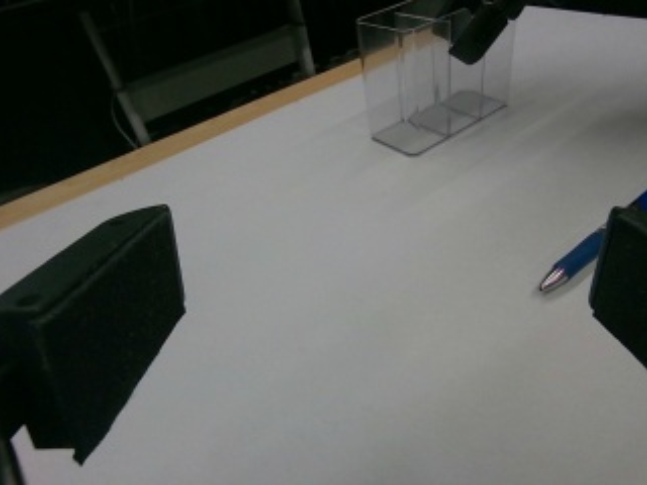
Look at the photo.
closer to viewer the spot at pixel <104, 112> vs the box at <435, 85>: the box at <435, 85>
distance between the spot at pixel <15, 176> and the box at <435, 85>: 2012 mm
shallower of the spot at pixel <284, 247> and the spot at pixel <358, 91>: the spot at pixel <284, 247>
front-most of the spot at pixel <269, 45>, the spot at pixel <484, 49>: the spot at pixel <484, 49>
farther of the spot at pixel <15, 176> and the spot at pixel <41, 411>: the spot at pixel <15, 176>
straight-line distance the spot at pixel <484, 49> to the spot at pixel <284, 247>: 209 mm
